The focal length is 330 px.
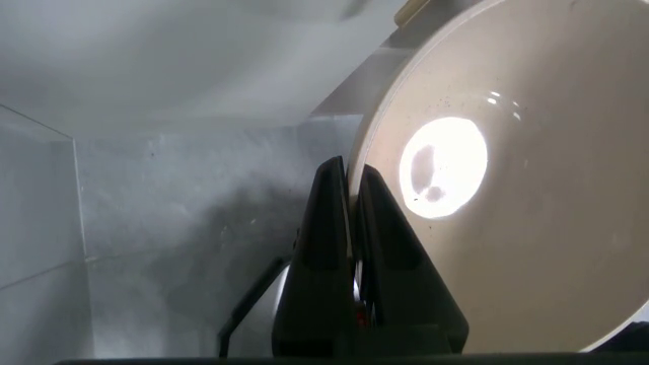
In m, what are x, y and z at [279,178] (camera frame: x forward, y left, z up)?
(0.751, 0.100, 0.015)

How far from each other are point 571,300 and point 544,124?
0.083 metres

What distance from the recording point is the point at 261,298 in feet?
1.574

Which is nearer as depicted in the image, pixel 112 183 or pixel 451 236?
pixel 451 236

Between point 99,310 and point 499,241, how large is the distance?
2.430 ft

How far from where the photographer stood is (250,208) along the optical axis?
2.396 ft

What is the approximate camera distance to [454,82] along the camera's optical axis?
0.463ft

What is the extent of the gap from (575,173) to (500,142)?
1.47 inches

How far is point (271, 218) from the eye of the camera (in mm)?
748

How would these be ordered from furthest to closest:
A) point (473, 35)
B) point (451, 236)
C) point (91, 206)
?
point (91, 206) > point (451, 236) > point (473, 35)

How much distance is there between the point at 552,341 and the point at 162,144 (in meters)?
0.685

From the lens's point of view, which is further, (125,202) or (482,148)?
(125,202)

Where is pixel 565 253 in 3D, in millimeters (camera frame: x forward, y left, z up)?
(159, -118, -34)

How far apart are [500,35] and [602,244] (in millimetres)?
108

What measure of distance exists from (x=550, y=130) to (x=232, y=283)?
0.692 m

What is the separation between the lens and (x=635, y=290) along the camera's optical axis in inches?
5.38

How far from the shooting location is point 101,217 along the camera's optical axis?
626 millimetres

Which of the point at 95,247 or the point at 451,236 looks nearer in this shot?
the point at 451,236

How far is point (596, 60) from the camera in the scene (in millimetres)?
132

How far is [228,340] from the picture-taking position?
486 millimetres

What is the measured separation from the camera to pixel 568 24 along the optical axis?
0.124 meters

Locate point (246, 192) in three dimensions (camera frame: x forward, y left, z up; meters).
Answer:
(0.726, 0.168, -0.014)

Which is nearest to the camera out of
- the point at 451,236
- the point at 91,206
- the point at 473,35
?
the point at 473,35
